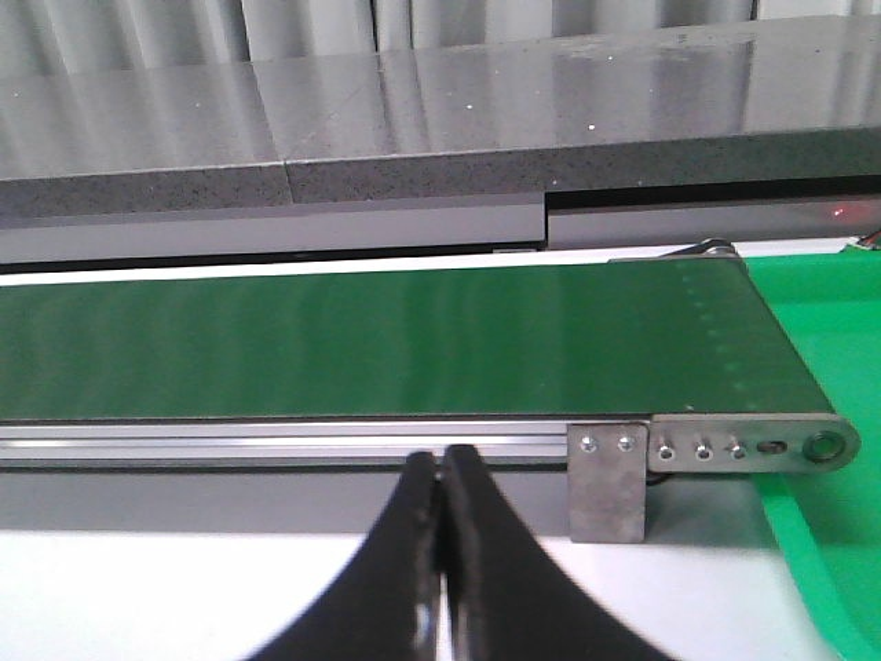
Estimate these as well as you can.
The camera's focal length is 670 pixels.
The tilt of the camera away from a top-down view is 59°.
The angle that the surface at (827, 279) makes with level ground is 73°.
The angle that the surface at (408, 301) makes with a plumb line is 89°.
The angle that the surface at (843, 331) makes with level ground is 1°.
